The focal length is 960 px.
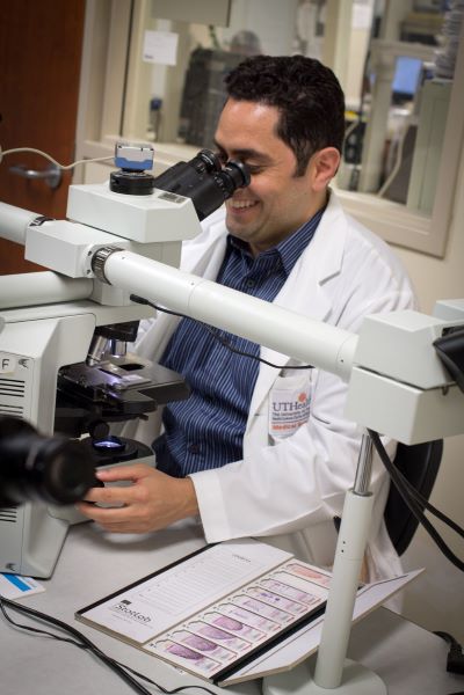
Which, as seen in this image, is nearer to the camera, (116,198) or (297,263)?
(116,198)

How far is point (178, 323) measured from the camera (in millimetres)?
1995

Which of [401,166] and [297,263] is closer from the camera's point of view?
[297,263]

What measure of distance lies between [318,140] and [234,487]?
0.77 metres

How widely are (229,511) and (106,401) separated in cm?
27

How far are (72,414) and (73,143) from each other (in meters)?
2.13

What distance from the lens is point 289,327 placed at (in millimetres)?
1030

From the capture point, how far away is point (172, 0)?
326 centimetres

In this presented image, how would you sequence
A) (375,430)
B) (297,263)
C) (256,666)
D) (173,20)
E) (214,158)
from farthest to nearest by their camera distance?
(173,20) > (297,263) > (214,158) > (256,666) > (375,430)

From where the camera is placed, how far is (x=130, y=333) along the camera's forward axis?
1428mm

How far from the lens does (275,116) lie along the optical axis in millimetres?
1914

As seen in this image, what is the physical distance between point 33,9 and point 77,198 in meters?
2.16

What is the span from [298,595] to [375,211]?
1595 millimetres

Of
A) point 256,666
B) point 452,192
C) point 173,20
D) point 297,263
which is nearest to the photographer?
point 256,666

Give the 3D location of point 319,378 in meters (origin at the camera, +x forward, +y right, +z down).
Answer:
(1.73, 0.16, 0.06)

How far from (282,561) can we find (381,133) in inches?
75.5

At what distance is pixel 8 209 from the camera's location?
149 cm

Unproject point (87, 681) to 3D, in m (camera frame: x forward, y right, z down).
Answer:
(1.16, -0.17, 0.40)

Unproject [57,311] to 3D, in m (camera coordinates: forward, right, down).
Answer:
(1.32, -0.24, -0.05)

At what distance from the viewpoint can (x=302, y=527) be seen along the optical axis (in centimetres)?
161

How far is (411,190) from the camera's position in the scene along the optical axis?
8.98ft

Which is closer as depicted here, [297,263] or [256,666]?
[256,666]

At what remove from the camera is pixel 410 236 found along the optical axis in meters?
2.57
